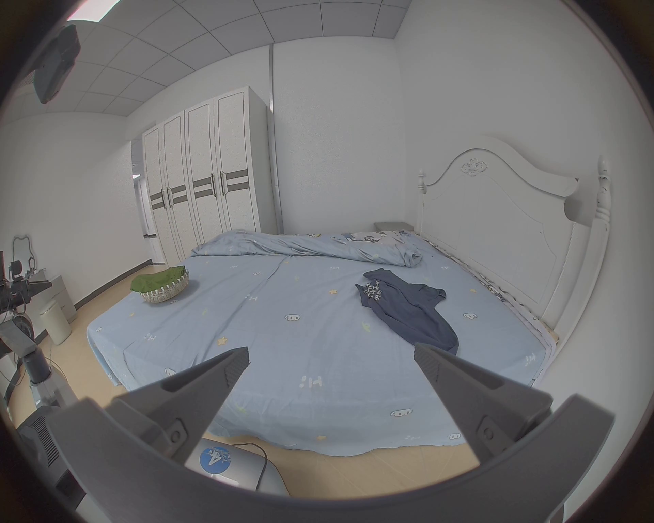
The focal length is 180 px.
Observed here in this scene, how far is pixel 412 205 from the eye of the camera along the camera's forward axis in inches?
68.15

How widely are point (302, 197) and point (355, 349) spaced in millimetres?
1927

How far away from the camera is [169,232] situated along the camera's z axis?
1721 millimetres

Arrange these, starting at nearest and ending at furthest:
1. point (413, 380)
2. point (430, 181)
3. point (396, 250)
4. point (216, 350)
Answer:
point (413, 380), point (216, 350), point (396, 250), point (430, 181)

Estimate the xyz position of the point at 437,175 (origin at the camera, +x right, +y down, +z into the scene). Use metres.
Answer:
(0.833, -0.649, 1.112)

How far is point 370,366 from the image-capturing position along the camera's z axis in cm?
38.2

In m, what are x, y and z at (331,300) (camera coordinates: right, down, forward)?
(0.018, 0.146, 0.659)

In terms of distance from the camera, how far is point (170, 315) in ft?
1.828

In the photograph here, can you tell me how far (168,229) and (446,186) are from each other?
2869mm

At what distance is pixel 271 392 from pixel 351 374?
18.5cm

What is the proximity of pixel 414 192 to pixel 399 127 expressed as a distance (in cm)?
83.0

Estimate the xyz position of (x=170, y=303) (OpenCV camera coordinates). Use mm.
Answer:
(-716, 189, 633)

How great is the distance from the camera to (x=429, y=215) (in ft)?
4.307

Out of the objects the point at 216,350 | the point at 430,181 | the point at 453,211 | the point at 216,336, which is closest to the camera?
the point at 216,350

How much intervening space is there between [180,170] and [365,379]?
7.809ft

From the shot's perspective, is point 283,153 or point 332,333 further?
point 283,153

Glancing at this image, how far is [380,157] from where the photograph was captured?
5.914ft

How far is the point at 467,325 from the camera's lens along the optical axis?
459 mm

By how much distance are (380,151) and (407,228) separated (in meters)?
0.954

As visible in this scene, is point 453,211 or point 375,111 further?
point 375,111

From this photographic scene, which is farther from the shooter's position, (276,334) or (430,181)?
(430,181)

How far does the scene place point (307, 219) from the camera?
2138 millimetres

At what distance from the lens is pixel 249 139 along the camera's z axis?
135.3 cm
